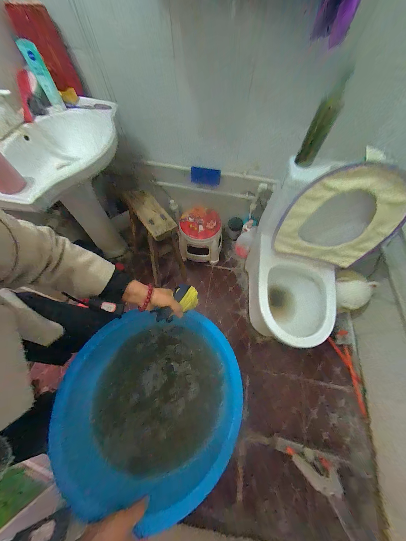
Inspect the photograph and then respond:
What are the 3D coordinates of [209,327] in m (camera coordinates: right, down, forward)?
(0.022, 0.178, 0.551)

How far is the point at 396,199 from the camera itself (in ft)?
1.742

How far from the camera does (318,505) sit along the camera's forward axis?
0.766m

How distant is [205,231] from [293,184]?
54.4cm

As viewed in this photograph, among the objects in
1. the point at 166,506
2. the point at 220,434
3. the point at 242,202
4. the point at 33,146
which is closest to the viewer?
the point at 166,506

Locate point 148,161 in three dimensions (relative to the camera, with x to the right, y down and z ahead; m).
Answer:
(-0.314, -0.631, 1.017)

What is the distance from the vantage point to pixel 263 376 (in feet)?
3.331

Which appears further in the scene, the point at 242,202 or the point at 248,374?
the point at 242,202

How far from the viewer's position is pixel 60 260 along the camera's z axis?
0.317 meters

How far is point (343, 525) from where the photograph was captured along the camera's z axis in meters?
0.711

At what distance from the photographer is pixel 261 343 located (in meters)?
1.093

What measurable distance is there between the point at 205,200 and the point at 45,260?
108.9cm

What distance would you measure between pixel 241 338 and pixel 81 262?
1.037m

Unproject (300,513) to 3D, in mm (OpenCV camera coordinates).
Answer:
(423, 1056, 762)

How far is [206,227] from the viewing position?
1109 millimetres

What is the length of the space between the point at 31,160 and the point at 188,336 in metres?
0.928

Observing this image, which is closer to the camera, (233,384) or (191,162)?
(233,384)

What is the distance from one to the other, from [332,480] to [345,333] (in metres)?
0.687

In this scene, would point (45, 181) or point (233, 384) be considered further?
point (45, 181)

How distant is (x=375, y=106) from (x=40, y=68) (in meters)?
1.117

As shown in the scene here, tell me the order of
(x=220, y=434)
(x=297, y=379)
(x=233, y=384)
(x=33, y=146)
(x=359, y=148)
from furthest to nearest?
1. (x=297, y=379)
2. (x=33, y=146)
3. (x=359, y=148)
4. (x=233, y=384)
5. (x=220, y=434)

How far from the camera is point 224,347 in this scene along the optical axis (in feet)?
1.772

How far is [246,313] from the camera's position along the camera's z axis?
117.0 cm
